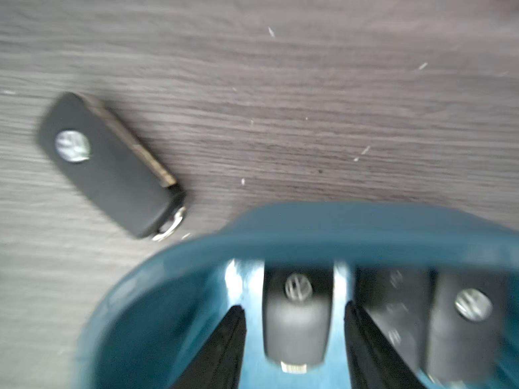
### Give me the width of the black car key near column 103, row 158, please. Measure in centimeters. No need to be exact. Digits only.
3

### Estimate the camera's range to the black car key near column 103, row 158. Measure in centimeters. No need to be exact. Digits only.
10

